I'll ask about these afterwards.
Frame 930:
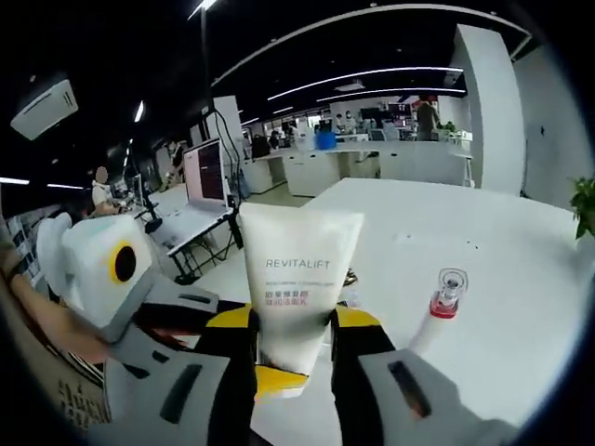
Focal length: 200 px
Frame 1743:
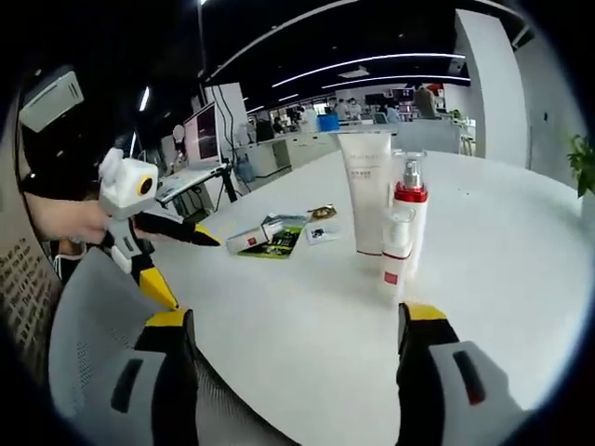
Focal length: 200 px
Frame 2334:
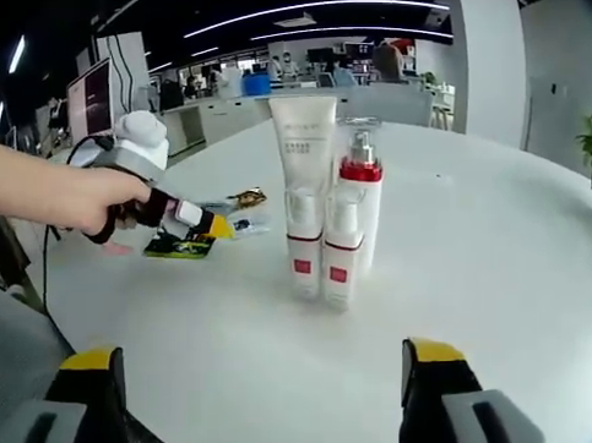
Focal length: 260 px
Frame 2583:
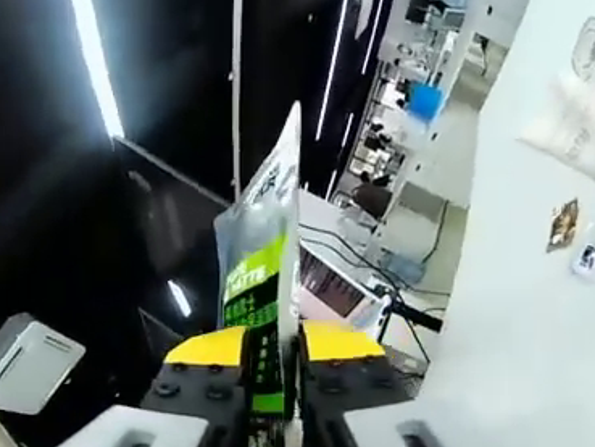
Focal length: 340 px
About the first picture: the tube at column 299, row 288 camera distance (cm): 9.8
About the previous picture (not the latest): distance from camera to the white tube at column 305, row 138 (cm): 22.2
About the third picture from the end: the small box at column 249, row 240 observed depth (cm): 37.2
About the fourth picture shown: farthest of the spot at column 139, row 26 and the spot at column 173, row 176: spot at column 139, row 26
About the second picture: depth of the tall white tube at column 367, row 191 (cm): 21.1
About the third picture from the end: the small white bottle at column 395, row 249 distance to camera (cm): 16.5
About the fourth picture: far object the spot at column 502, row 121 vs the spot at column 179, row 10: spot at column 179, row 10
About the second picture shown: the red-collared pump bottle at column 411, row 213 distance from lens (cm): 15.5
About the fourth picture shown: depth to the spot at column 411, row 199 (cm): 365.4
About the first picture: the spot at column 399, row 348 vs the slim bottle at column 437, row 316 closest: slim bottle at column 437, row 316
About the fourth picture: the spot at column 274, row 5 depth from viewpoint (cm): 283.0
